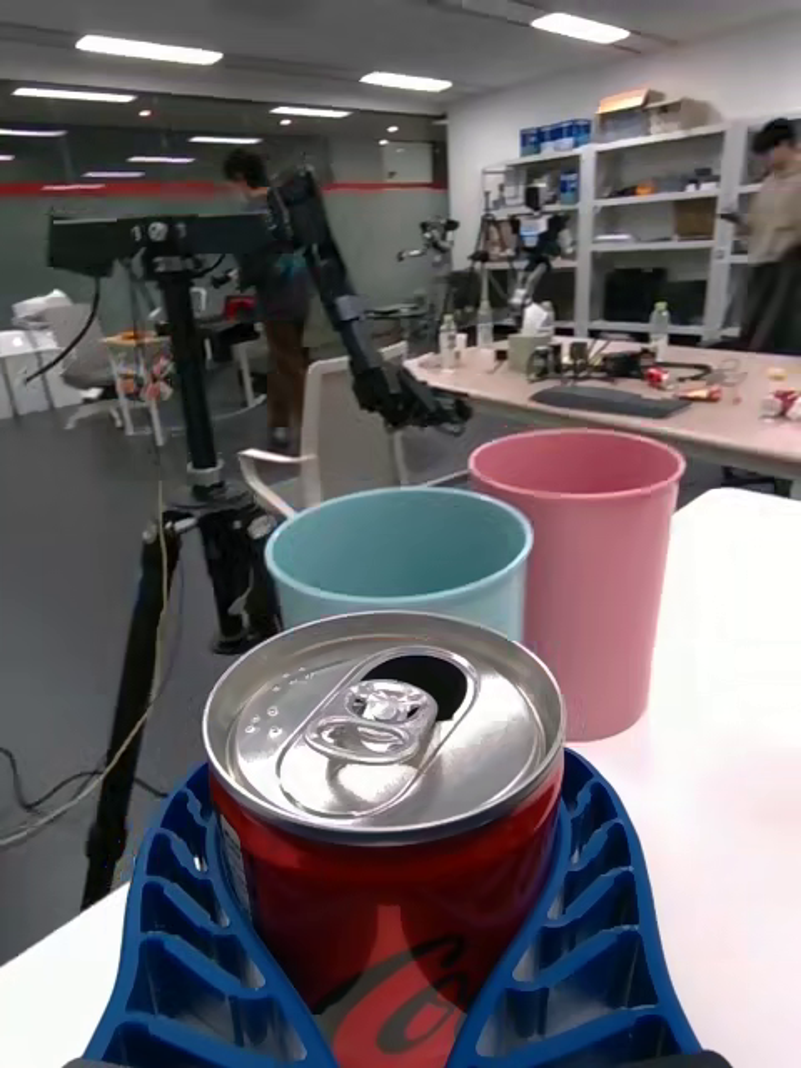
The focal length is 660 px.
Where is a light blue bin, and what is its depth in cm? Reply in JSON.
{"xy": [474, 558], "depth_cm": 46.6}
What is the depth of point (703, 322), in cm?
650.4
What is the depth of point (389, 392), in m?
0.710
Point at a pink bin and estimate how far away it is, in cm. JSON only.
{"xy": [601, 521], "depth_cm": 45.0}
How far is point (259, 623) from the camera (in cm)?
88.8
